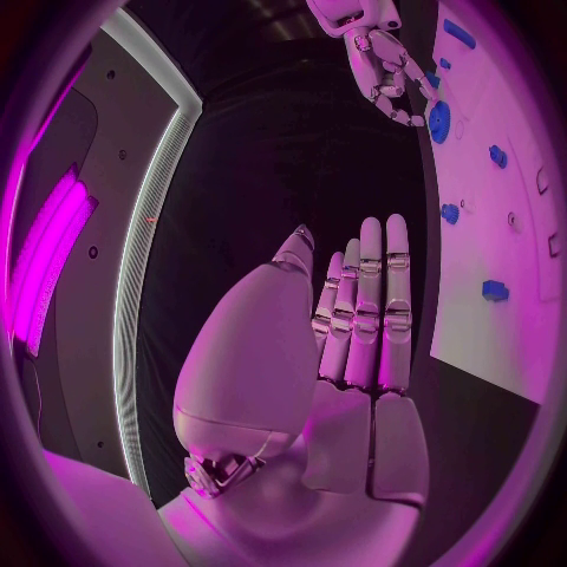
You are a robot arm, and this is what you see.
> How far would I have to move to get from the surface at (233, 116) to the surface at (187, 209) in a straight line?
approx. 71.0 centimeters
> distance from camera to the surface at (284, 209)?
approx. 66.9 centimeters
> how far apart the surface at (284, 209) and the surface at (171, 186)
approx. 114.9 centimeters
